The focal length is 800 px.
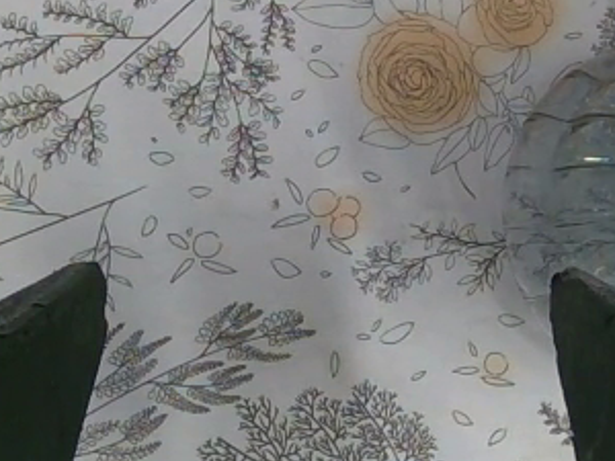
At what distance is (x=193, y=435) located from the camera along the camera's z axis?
0.23 m

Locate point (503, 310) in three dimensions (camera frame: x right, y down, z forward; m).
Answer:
(0.060, 0.024, 0.247)

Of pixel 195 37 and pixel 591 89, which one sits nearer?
pixel 591 89

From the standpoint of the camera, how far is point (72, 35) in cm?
24.0

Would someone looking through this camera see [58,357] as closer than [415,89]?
Yes

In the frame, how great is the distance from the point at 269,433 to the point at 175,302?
1.84 inches

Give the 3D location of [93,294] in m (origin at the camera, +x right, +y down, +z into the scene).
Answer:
(-0.039, 0.011, 0.147)

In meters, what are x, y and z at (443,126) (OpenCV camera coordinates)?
(0.043, -0.033, 0.251)

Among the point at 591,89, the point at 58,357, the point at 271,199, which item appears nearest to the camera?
the point at 58,357

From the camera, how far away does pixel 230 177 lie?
24.1cm

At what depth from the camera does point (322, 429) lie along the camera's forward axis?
9.32 inches

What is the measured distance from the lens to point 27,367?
0.12 meters

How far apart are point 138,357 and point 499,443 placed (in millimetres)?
110

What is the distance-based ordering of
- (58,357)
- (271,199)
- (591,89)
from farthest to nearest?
(271,199) → (591,89) → (58,357)

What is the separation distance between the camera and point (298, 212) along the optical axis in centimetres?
24.3

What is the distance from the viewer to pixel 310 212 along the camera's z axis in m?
0.24

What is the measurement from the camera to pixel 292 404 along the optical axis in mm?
236

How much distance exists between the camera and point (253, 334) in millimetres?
237

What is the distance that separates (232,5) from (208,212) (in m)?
0.07

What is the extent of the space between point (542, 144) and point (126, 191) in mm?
121

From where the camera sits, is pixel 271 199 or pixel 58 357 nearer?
pixel 58 357

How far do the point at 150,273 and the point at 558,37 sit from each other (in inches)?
5.95

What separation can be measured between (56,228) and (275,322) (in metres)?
0.07
